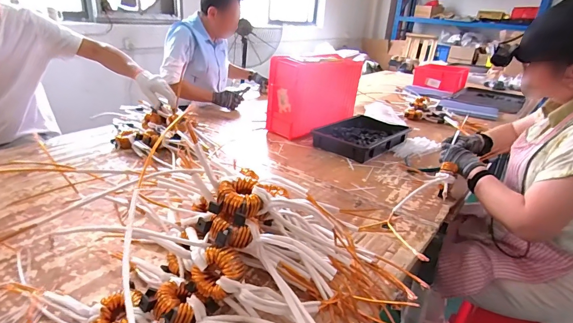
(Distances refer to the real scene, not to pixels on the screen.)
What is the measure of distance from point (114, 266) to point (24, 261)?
16.1 cm

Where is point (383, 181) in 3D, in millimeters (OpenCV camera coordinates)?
(292, 61, 1045)

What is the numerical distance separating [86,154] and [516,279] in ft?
4.153

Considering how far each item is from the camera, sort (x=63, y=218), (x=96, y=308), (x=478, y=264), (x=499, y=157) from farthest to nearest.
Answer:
(x=499, y=157) → (x=478, y=264) → (x=63, y=218) → (x=96, y=308)

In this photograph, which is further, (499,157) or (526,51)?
(499,157)

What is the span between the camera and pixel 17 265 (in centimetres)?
62.6

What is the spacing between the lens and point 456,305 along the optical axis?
1.335m

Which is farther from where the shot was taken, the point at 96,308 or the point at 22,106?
the point at 22,106

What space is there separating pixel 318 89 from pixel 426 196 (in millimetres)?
574

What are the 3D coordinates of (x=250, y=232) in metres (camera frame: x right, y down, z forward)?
(-0.056, 0.112, 0.548)

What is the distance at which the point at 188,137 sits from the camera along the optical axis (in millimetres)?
1149

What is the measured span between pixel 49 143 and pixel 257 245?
38.25 inches

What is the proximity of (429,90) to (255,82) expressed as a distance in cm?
115.5

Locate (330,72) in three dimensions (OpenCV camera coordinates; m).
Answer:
(0.170, -0.342, 1.338)

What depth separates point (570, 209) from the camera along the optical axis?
768mm

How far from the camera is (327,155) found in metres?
1.214

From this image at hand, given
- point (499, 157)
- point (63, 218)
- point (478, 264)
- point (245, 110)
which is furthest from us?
point (245, 110)

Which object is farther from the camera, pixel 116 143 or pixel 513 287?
pixel 116 143

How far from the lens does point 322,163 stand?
3.703ft

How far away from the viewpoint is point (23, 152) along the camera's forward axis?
3.547ft

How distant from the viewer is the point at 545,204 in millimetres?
773

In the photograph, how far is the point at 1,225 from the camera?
73.6 cm

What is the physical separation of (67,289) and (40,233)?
0.204 m
